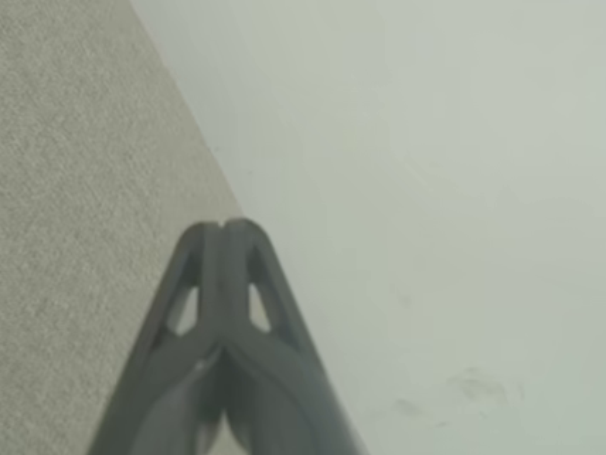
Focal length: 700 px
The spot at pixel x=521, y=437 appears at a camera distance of 39.5in.
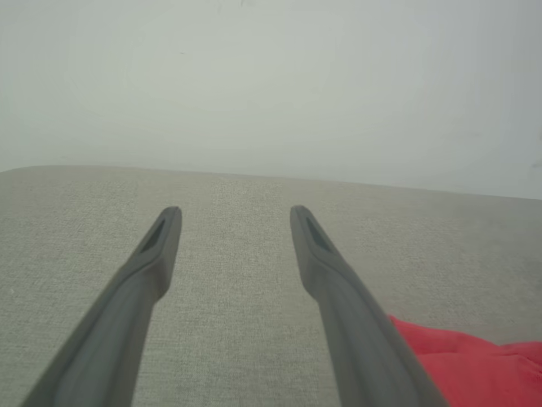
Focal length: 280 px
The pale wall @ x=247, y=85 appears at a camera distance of 21.3in.
